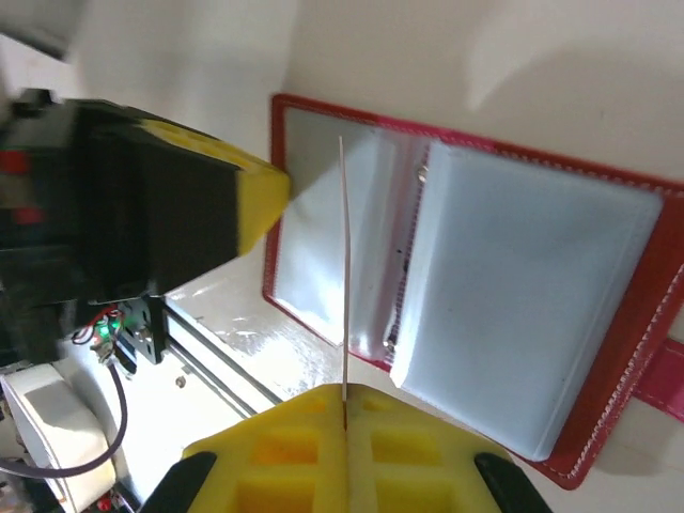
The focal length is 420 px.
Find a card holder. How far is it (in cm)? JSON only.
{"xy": [516, 277], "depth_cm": 12.7}
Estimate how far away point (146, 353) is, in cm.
36.5
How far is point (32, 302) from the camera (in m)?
0.117
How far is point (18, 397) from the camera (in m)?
0.581
